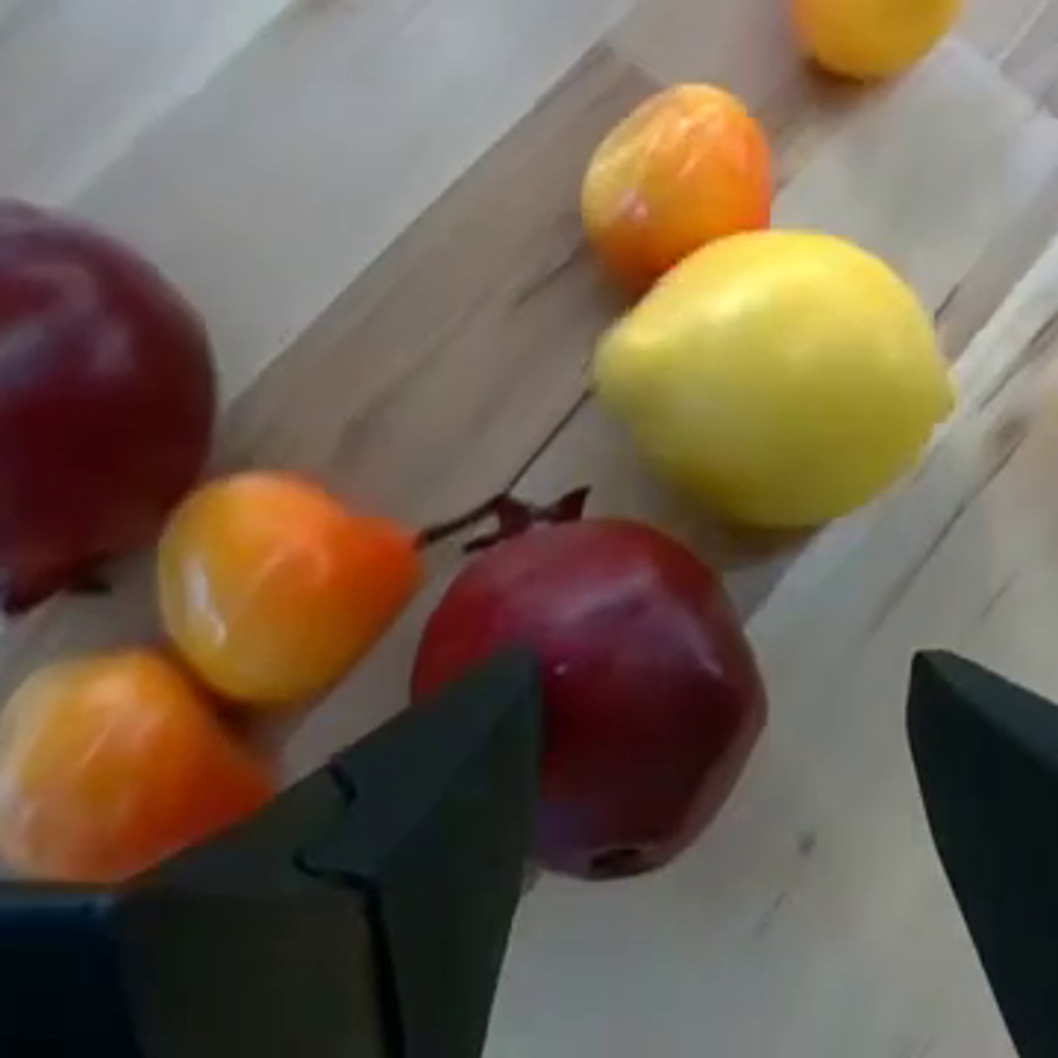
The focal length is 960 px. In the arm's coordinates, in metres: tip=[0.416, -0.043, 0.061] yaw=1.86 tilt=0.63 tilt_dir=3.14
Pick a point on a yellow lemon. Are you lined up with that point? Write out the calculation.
Yellow lemon: pixel (774, 374)
Going straight down, the gripper lands at: (712, 705)
Gap right in the picture ≈ 0.010 m
Gap up in the picture ≈ 0.044 m
Picture right, in the arm's axes = (cos(yaw), sin(yaw)) = (cos(1.86), sin(1.86)) = (-0.285, 0.958)
Picture up, in the arm's axes = (-sin(yaw), cos(yaw)) = (-0.958, -0.285)
Move = gap right × picture right + gap up × picture up = 0.010 × (-0.285, 0.958) + 0.044 × (-0.958, -0.285) = (-0.045, -0.003) m
New position = tip + move = (0.416, -0.043) + (-0.045, -0.003) = (0.371, -0.046) m
Length of the move = √((-0.045)² + (-0.003)²) = 0.045 m
Lined up (within 0.02 m)? 0.045 ≥ 0.02, so no
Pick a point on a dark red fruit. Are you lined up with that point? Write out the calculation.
Dark red fruit: pixel (603, 692)
Going straight down, the gripper lands at: (712, 705)
Gap right in the picture ≈ -0.013 m
Gap up in the picture ≈ 0.001 m
Picture right, in the arm's axes = (cos(yaw), sin(yaw)) = (cos(1.86), sin(1.86)) = (-0.285, 0.958)
Picture up, in the arm's axes = (-sin(yaw), cos(yaw)) = (-0.958, -0.285)
Move = gap right × picture right + gap up × picture up = -0.013 × (-0.285, 0.958) + 0.001 × (-0.958, -0.285) = (0.003, -0.013) m
New position = tip + move = (0.416, -0.043) + (0.003, -0.013) = (0.419, -0.056) m
Length of the move = √(0.003² + (-0.013)²) = 0.013 m
Lined up (within 0.02 m)? 0.013 < 0.02, so yes
